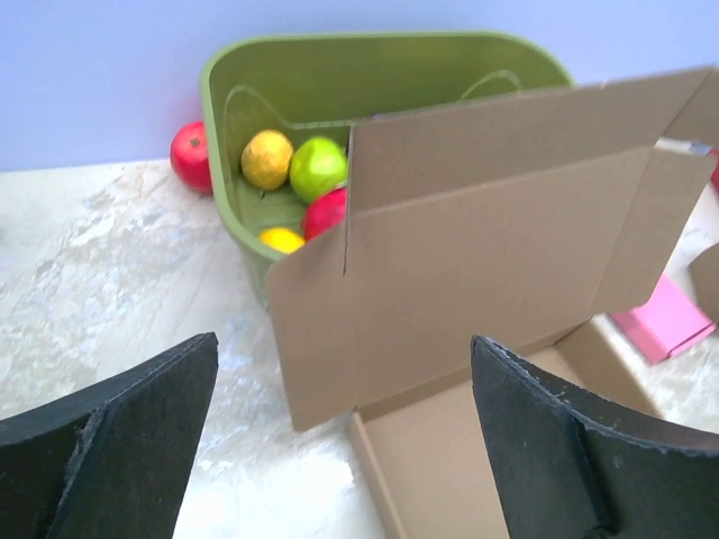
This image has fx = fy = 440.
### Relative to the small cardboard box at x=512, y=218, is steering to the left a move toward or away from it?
Away from.

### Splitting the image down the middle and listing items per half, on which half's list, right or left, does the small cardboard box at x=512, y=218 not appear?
Left.

